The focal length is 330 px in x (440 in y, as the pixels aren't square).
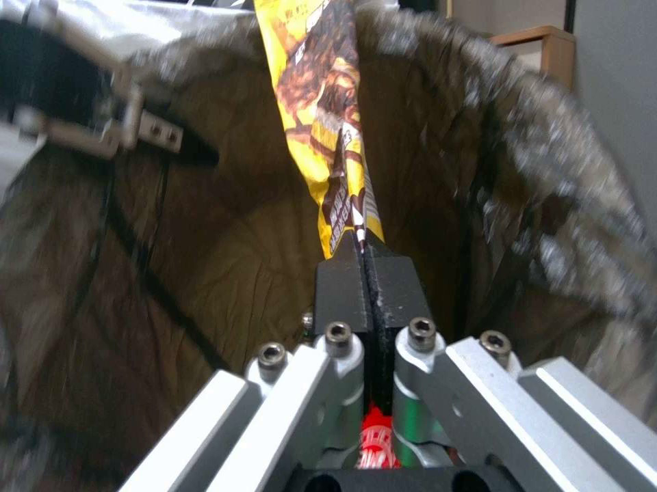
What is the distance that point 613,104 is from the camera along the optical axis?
2.670 ft

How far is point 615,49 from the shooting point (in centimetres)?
79.5

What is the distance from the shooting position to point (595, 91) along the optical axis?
2.734ft

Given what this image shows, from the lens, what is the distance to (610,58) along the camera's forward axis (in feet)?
2.635

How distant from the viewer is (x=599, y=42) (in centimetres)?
81.1

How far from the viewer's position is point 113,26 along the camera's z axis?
538mm

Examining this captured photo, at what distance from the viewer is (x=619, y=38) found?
786 millimetres
